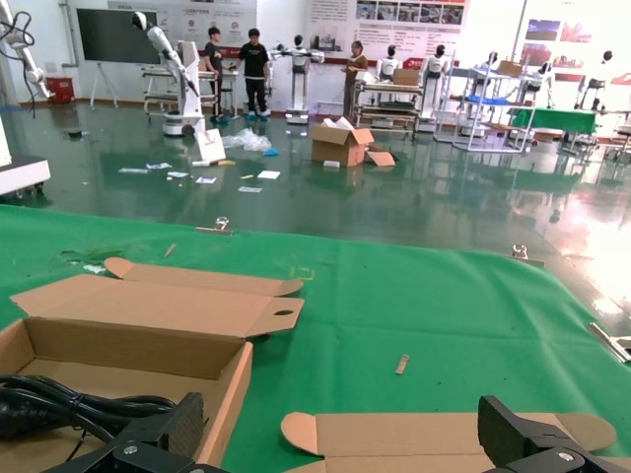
Prompt: In terms of distance from the camera, does the open brown carton at 340,147 exceed the glossy dark-green hall floor at 325,197?
Options: Yes | No
Response: Yes

Prompt: Tell me how far into the scene the spot at 545,286 sits, measured from the camera. (Unit: meters) A rough figure will do.
Response: 0.6 m

Prompt: Is the spot at 354,117 further away from the camera than the spot at 334,170?
Options: No | Yes
Response: Yes

Prompt: the depth at the spot at 306,82?
Options: 3.0 m | 5.8 m
Response: 5.8 m

Prompt: Compute the depth of the spot at 568,77 in camera coordinates.
Options: 5.2 m | 3.2 m
Response: 5.2 m

Prompt: What's the camera depth reading for the spot at 395,146?
Options: 9.2 m | 2.8 m | 5.1 m
Response: 5.1 m

